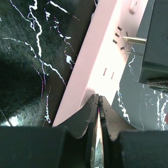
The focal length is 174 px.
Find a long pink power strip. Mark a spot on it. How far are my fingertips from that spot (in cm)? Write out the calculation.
Where the fingertips would meet: at (96, 99), depth ≈ 14.9 cm
Long pink power strip: at (103, 52), depth ≈ 14.8 cm
Ahead = object depth - fingertip depth = 14.8 - 14.9 = -0.1 cm
Right of the fingertips ≈ 0.5 cm
Down from the fingertips ≈ -4.0 cm
Distance = sqrt(ahead^2 + right^2 + down^2) = sqrt((-0.1)^2 + 0.5^2 + (-4.0)^2) = 4.0 cm
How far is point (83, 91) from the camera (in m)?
0.144
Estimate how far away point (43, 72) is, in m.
0.143
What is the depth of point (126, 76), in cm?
23.7
